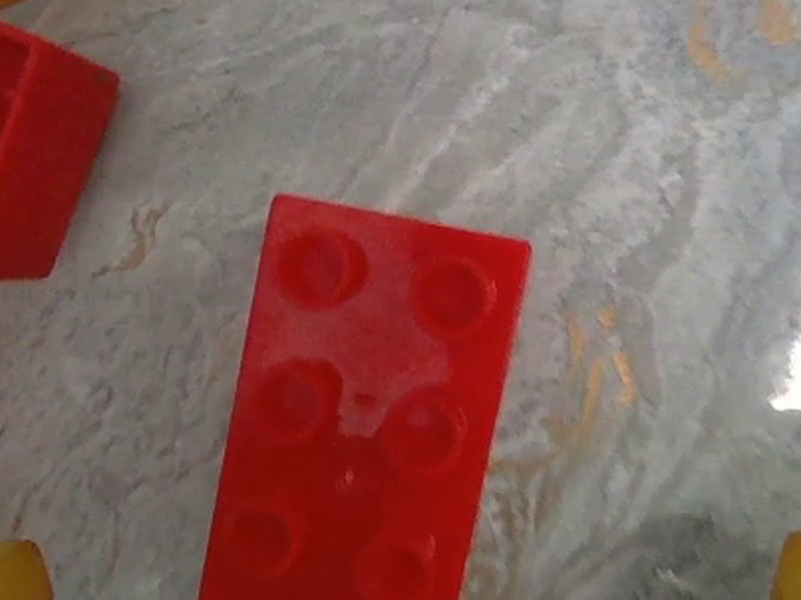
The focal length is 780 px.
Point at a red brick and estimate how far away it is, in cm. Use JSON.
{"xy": [360, 485], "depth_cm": 9.2}
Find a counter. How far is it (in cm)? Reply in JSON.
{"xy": [644, 110], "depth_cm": 10.4}
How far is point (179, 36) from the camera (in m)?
0.114
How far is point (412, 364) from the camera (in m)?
0.092
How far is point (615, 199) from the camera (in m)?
0.105
